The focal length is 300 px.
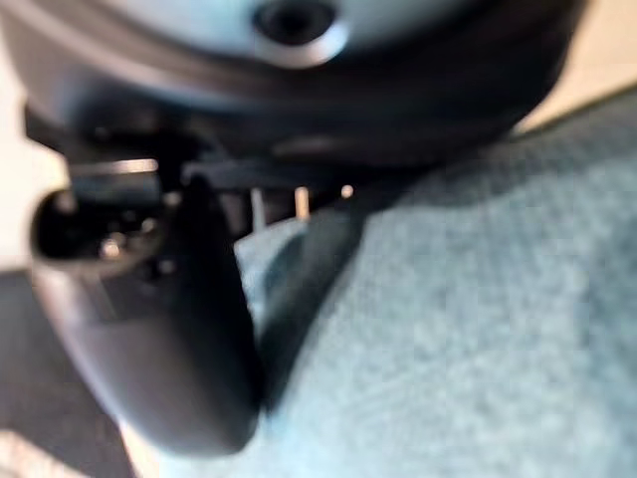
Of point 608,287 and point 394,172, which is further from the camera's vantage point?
point 394,172

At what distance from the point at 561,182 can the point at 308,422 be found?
83mm

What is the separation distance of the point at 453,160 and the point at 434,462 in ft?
0.223

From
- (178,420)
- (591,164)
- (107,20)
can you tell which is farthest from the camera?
(178,420)

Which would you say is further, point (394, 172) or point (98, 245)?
point (394, 172)

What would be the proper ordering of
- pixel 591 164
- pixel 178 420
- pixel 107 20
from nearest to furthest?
pixel 107 20 → pixel 591 164 → pixel 178 420

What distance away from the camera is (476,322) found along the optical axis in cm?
6.6

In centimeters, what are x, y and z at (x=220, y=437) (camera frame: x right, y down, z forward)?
(-3.0, 5.8, 9.2)

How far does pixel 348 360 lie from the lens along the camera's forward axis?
0.074m

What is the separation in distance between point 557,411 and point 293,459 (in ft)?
0.217

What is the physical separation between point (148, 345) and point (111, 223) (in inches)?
1.11

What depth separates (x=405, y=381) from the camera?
6.4 centimetres

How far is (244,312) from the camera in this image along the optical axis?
87mm

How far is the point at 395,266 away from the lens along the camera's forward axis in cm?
7.5

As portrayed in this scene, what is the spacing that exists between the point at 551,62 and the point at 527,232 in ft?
0.106

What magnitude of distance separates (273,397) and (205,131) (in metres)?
0.075

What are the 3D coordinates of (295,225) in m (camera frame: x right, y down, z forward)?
(-0.008, -0.008, 0.107)

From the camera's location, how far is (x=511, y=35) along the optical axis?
45 mm

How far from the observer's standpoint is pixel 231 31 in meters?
0.042

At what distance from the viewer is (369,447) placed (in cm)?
6.5

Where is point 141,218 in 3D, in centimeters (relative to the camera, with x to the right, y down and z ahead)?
(-3.8, -0.6, 6.4)

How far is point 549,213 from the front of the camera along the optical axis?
62mm
